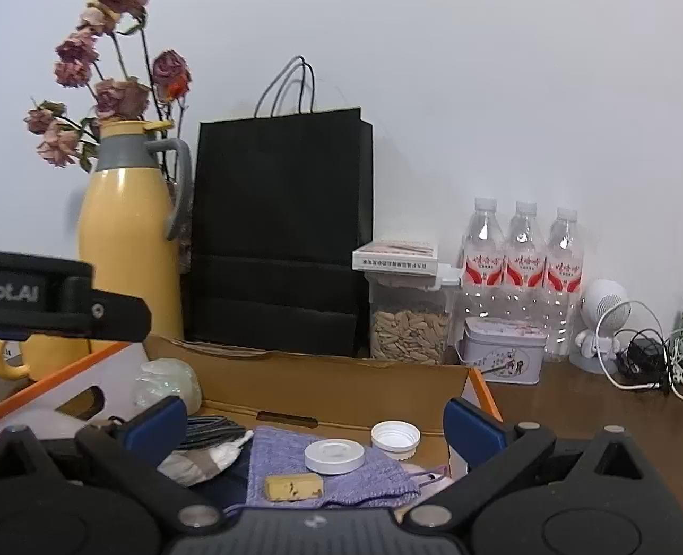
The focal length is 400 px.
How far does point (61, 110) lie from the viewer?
20.83 inches

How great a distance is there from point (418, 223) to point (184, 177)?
0.338 meters

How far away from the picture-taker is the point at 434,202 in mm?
571

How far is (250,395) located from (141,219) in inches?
9.74

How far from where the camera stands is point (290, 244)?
51.4cm

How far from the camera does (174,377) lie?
31.3cm

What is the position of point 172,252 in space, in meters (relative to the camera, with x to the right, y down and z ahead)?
(-0.212, -0.034, 0.466)

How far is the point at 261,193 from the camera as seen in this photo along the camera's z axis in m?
0.520

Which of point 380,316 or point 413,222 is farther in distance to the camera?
point 413,222

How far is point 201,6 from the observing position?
0.593 m

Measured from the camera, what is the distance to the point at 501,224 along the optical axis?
21.56 inches

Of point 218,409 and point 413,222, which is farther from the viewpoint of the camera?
point 413,222

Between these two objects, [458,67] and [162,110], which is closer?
[162,110]

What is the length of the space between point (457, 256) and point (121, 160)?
0.482m

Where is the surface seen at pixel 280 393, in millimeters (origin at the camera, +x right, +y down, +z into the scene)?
(-55, 106, 346)

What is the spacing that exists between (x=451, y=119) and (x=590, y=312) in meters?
0.345

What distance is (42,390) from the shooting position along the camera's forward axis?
0.735ft

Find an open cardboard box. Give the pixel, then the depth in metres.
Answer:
[331,380], 0.336 metres
